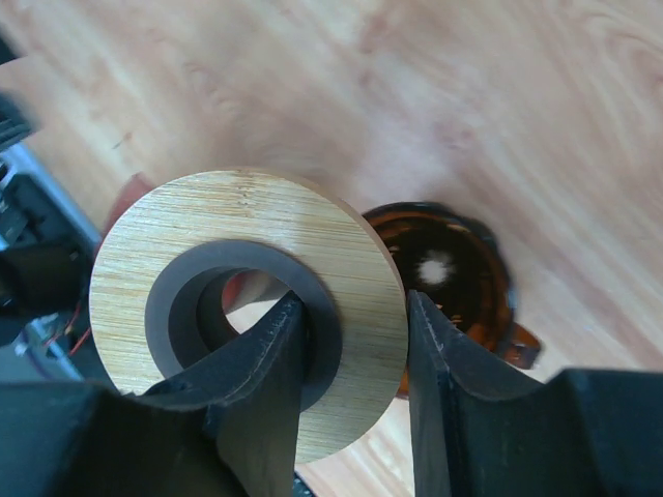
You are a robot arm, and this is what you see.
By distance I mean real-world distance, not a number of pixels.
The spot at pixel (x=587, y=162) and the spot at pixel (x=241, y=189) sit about 228 mm from each other.
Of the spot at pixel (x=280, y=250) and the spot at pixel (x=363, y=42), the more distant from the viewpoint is the spot at pixel (x=363, y=42).
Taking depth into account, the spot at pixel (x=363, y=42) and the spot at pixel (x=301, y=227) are 219 mm apart.
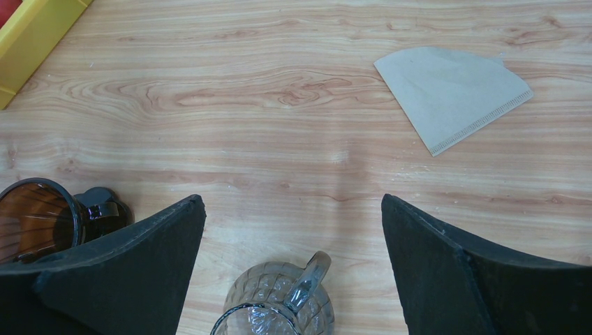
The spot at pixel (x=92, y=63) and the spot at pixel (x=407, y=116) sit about 399 mm from each other.
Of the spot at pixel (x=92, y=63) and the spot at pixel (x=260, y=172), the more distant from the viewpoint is the spot at pixel (x=92, y=63).
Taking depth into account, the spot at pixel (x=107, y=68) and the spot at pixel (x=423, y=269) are 431 mm apart.
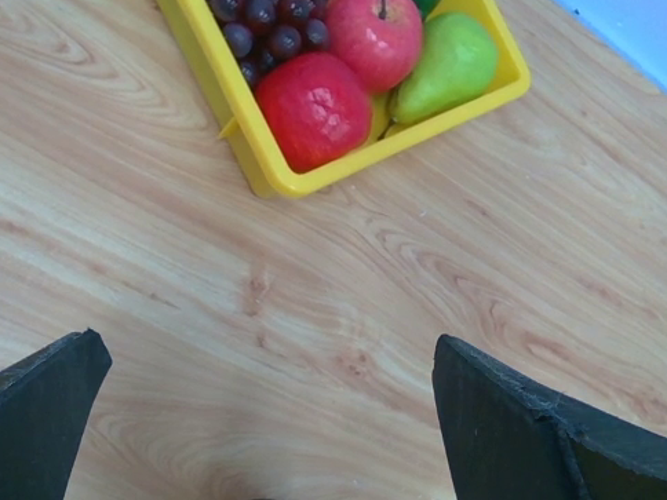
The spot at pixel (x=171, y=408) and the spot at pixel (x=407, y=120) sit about 272 mm from each other.
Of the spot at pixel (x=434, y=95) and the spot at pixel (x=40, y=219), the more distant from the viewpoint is the spot at pixel (x=434, y=95).
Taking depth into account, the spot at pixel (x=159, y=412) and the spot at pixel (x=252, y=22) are 241 mm apart.
